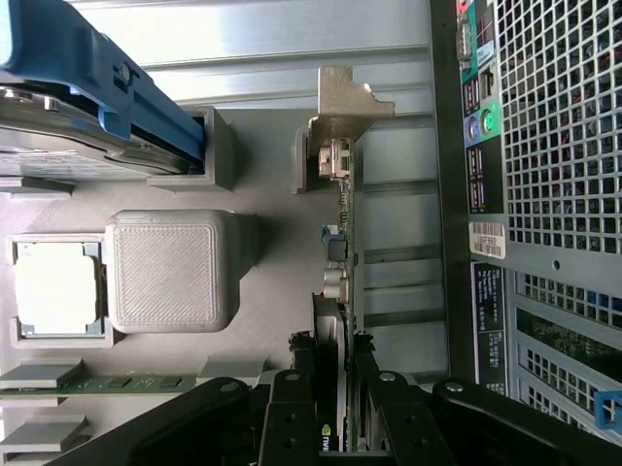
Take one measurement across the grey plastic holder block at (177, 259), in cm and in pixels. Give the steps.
True size ≈ 2.8 cm
Edge pixels: (177, 210), (178, 332)
Apparent size = √((178 - 177)² + (332 - 210)²) = 122 px
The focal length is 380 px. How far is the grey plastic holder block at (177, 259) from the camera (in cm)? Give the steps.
Depth = focal length · true size / apparent size = 380 · 2.8 / 122 = 8.7 cm
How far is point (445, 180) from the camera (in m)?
0.214
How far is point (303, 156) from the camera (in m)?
0.186
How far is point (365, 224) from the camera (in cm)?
23.2
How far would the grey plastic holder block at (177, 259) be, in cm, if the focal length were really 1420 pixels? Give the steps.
Depth = focal length · true size / apparent size = 1420 · 2.8 / 122 = 32.6 cm
